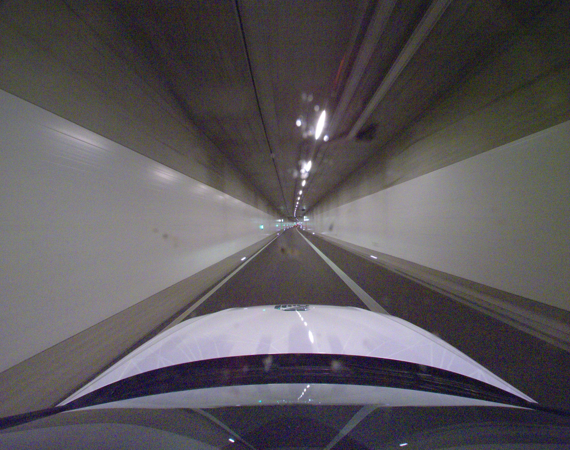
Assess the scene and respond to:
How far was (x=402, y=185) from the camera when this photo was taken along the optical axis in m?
8.39

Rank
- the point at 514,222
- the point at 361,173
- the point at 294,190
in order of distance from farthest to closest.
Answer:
the point at 294,190 > the point at 361,173 > the point at 514,222

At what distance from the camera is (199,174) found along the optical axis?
732 cm

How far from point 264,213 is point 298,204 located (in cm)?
1359

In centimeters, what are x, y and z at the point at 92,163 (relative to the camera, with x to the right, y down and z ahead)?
(-311, -95, 338)

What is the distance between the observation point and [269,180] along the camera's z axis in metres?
16.9

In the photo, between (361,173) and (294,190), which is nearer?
(361,173)

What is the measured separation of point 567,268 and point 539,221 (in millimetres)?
842

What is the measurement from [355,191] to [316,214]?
22.6 m

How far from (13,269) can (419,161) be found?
367 inches

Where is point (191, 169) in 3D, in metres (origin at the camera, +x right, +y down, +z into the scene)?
(-3.15, -1.72, 6.85)

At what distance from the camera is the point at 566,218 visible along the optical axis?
3439 mm

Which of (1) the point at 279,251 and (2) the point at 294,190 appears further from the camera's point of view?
(2) the point at 294,190

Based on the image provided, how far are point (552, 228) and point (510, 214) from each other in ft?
2.40

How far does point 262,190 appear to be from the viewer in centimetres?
2102

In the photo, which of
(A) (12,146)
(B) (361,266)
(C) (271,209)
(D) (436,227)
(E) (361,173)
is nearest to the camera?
(A) (12,146)

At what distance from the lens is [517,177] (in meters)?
4.13

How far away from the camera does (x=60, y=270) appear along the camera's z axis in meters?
2.87

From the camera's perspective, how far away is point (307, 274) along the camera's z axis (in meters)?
6.41

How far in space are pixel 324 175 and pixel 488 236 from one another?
37.7ft

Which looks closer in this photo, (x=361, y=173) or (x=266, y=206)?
(x=361, y=173)

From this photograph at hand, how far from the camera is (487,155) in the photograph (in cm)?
475

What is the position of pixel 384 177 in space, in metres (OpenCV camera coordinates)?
(4.46, -2.16, 10.01)
